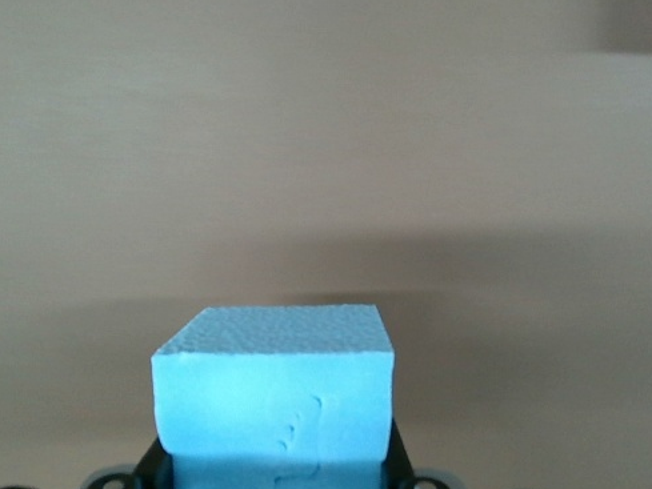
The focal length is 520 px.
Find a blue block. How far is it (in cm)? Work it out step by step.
Location: (274, 393)
Opposite edges: (160, 437), (388, 437)
Apparent size = 388 − 160 = 228 px
Physical size ≈ 5.4 cm
Distance from the camera = focal length × physical size / apparent size = 520 × 5.4 / 228 = 12.3 cm
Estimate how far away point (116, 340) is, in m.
0.266
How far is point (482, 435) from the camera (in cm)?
28.0
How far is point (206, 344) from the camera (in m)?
0.129
